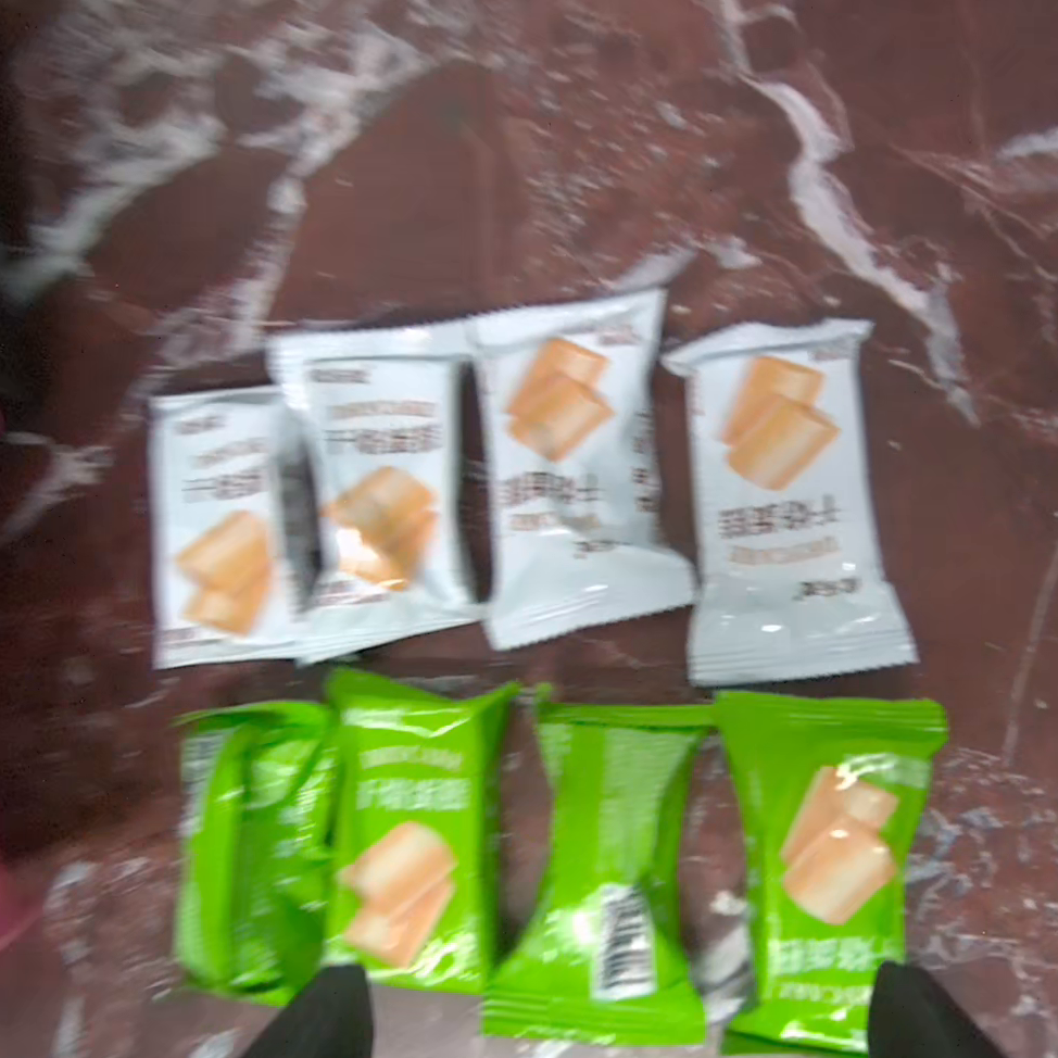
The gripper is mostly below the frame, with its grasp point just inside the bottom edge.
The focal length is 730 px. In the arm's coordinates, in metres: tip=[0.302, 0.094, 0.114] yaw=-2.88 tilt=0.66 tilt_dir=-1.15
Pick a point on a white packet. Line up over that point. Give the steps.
White packet: pixel (796, 611)
Going straight down, the gripper lands at: (660, 879)
Offset right in the picture ≈ 0.034 m
Offset up in the picture ≈ 0.061 m
Picture right, in the arm's axes = (cos(yaw), sin(yaw)) = (cos(-2.88), sin(-2.88)) = (-0.966, -0.259)
Picture up, in the arm's axes = (-sin(yaw), cos(yaw)) = (0.259, -0.966)
Move = offset right × picture right + offset up × picture up = 0.034 × (-0.966, -0.259) + 0.061 × (0.259, -0.966) = (-0.017, -0.068) m
Target = tip + move = (0.302, 0.094) + (-0.017, -0.068) = (0.285, 0.026) m
Length of the move = √((-0.017)² + (-0.068)²) = 0.070 m
Lined up to begin with (within 0.02 m)? 0.070 ≥ 0.02, so no
